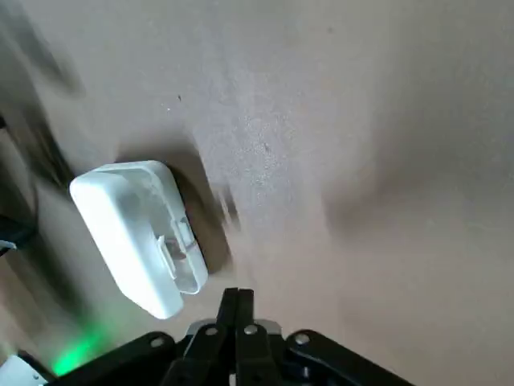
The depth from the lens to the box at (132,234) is 20.3 centimetres.
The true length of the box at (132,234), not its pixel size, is 11.5 centimetres.
